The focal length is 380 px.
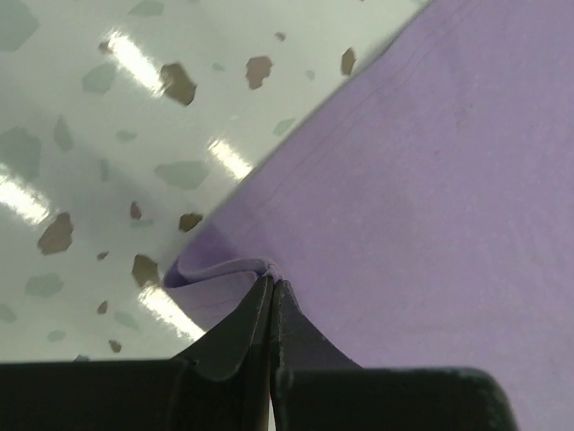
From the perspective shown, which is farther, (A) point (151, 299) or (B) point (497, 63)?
(B) point (497, 63)

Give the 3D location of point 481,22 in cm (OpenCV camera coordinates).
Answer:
(11.8, -11.6, 22.5)

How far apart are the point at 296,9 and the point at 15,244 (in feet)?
0.552

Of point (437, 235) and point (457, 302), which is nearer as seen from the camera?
point (437, 235)

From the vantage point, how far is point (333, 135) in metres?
0.205

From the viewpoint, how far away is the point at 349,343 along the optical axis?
23.8cm

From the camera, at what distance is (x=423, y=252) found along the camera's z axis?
244 millimetres

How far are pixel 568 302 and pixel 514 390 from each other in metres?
0.089

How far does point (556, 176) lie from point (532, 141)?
4.1 centimetres

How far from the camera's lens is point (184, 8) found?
16.8 centimetres

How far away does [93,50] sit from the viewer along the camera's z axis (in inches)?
6.28

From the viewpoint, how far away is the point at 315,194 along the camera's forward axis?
0.208 metres

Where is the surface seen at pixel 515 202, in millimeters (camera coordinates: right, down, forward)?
(165, -9, 266)

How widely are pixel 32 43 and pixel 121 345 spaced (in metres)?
0.140

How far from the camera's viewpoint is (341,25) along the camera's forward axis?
19.5cm

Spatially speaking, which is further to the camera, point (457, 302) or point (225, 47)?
point (457, 302)

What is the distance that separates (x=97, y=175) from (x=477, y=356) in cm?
29.0

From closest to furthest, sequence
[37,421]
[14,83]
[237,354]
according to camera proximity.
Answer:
[37,421]
[237,354]
[14,83]

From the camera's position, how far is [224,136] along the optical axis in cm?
18.6

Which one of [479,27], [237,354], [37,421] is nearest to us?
[37,421]

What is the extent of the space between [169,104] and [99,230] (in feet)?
0.217

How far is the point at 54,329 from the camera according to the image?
0.175 meters

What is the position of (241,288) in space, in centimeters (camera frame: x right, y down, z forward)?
(-2.3, 3.7, 18.9)
